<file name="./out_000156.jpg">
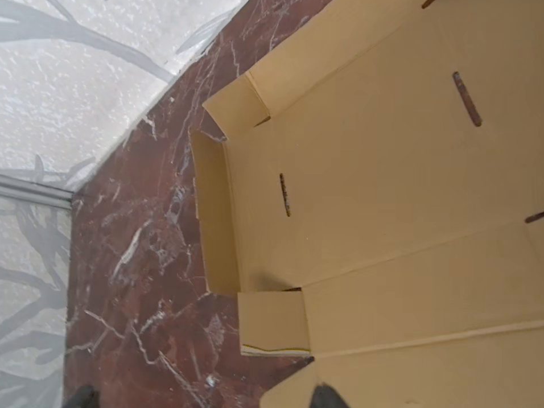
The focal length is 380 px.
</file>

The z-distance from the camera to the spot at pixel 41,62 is 48.4 centimetres.
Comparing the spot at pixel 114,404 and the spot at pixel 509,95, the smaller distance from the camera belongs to the spot at pixel 509,95.
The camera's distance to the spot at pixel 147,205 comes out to 50.8 centimetres.
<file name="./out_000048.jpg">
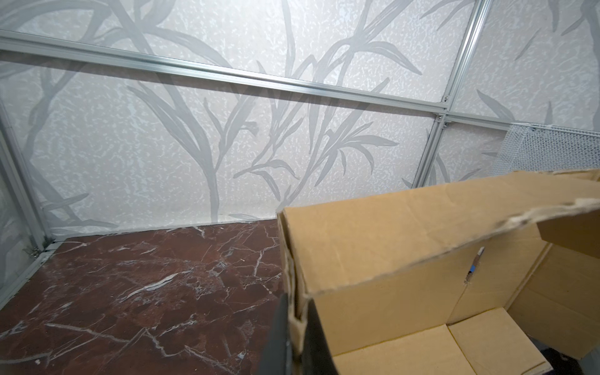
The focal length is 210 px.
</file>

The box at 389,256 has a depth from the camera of 7.4 centimetres.
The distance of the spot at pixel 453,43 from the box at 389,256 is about 95.0 centimetres.
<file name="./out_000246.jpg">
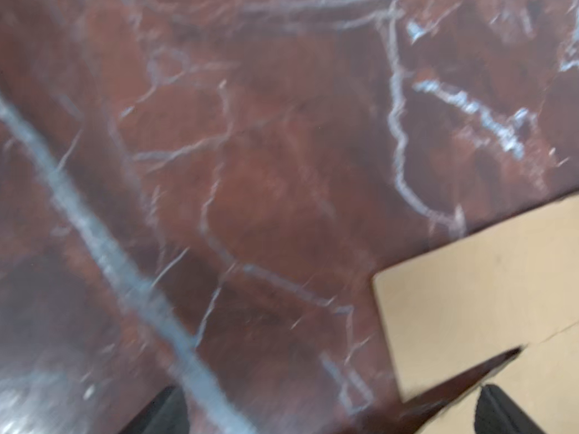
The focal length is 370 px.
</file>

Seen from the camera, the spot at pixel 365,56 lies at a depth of 13.2 centimetres.
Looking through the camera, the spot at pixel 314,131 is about 12.8 centimetres away.
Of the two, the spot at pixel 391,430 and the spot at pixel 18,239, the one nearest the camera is the spot at pixel 18,239.
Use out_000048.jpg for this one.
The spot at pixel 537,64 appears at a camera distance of 58.1 centimetres.
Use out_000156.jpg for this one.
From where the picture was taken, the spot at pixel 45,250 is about 71.1 centimetres away.
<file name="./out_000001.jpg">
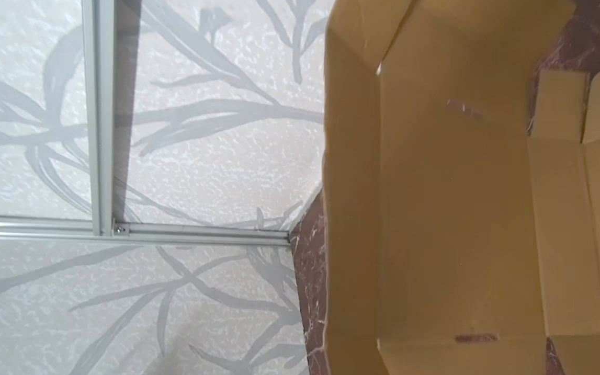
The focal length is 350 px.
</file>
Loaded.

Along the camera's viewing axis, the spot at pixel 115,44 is 48.1 centimetres out.
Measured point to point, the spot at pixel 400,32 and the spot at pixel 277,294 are 77.6 centimetres apart.
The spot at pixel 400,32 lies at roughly 20.2 centimetres from the camera.
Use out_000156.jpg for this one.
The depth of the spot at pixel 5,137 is 58.5 centimetres.
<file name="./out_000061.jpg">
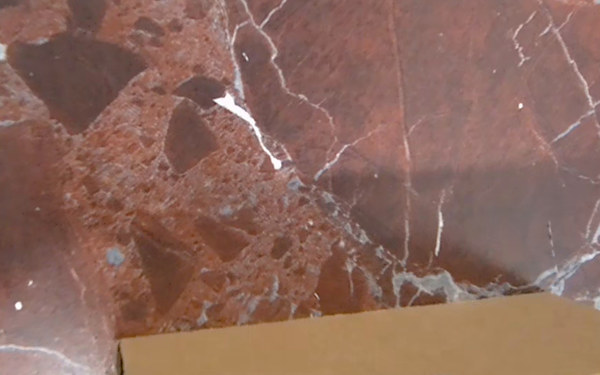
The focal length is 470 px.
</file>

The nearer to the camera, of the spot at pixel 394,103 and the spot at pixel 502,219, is the spot at pixel 394,103.
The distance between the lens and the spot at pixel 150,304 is 13.0 centimetres.
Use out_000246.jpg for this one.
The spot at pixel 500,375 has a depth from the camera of 14.1 centimetres.
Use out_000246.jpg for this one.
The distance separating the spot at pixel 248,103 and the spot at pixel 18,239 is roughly 7.4 centimetres.
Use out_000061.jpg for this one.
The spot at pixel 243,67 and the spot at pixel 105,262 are 6.3 centimetres apart.
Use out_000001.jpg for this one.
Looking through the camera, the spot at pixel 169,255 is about 85.8 centimetres away.
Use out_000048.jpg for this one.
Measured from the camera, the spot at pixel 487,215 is 8.7 centimetres away.
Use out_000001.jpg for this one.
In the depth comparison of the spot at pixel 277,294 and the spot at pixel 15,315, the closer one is the spot at pixel 15,315.
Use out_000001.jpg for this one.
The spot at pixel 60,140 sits 63.7 centimetres from the camera.
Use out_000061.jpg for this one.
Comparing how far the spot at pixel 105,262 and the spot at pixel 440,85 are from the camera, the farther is the spot at pixel 440,85.
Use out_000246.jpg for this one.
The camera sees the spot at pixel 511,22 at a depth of 14.4 centimetres.
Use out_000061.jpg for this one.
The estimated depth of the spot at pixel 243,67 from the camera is 12.9 centimetres.
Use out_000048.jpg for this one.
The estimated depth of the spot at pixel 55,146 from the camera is 46.6 centimetres.
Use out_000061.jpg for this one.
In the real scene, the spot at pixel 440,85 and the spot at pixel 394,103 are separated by 1.7 centimetres, point to point.
